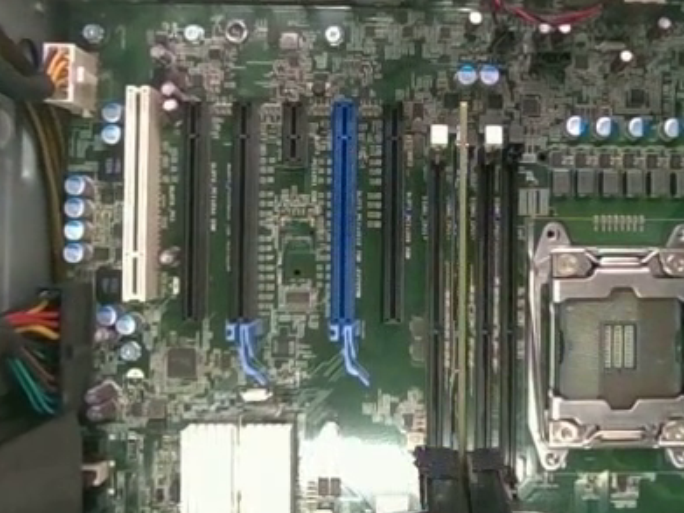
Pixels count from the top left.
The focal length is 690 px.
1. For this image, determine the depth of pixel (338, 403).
29.2 centimeters
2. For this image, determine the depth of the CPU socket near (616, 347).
27.9 centimeters
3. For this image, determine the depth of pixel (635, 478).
28.3 centimeters
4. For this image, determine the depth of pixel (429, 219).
28.6 centimeters
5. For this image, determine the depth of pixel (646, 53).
27.5 centimeters
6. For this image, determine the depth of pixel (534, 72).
27.9 centimeters
